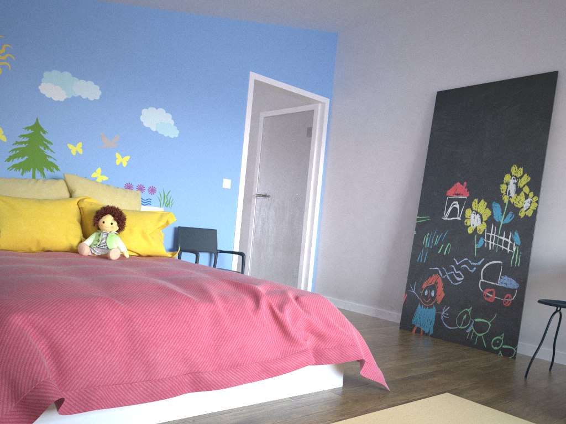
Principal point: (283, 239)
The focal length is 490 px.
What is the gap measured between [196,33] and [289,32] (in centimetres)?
104

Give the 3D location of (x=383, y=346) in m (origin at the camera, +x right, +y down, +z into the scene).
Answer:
(0.68, 0.73, 3.31)

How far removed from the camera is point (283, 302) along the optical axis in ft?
6.99

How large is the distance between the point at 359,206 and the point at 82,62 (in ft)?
8.83

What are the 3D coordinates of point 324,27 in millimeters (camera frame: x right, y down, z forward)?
(414, -2096, 4856)

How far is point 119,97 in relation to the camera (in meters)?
3.70

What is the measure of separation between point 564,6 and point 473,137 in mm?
1039

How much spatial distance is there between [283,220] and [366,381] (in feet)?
10.2

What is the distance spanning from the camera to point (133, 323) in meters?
1.67

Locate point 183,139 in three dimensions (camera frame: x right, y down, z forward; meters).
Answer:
(-0.83, -0.82, 4.07)

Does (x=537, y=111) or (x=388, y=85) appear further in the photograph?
(x=388, y=85)

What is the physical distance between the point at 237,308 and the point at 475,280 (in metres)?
2.30

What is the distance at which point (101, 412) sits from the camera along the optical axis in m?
1.61

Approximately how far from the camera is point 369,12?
4.43m

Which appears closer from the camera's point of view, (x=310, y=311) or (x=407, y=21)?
(x=310, y=311)

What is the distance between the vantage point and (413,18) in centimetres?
441

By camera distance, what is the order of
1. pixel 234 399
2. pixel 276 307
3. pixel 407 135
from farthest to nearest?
1. pixel 407 135
2. pixel 276 307
3. pixel 234 399

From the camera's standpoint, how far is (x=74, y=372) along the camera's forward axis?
1.48m

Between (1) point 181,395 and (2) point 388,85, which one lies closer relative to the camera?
(1) point 181,395

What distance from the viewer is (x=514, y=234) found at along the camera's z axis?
3457 millimetres

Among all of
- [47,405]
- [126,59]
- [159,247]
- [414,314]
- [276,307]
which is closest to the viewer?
[47,405]

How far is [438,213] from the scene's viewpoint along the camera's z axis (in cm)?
395

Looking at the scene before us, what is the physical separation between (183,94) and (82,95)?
0.82 m
